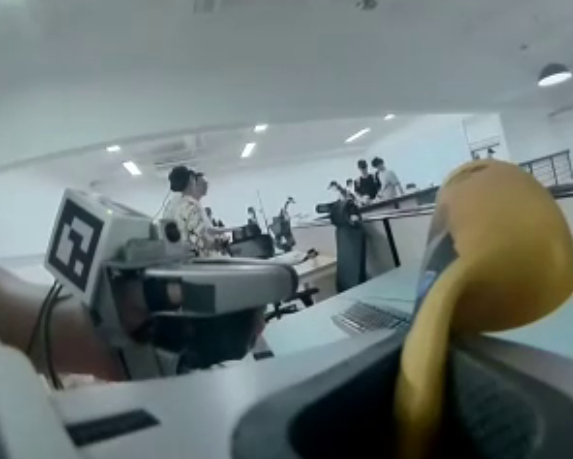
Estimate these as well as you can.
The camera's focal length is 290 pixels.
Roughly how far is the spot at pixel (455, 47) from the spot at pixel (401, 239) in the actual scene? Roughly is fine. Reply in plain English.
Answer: About 4.0 m.
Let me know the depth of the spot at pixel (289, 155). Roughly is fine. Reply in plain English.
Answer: 5.8 m, roughly.
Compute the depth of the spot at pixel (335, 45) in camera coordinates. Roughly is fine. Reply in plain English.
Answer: Approximately 3.1 m.
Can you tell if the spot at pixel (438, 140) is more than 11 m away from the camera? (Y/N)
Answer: N
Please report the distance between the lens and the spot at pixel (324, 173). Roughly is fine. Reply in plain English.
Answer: The spot at pixel (324, 173) sits about 5.8 m away.
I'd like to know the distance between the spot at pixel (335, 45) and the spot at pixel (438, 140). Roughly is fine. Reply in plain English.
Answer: About 3.2 m, straight-line.
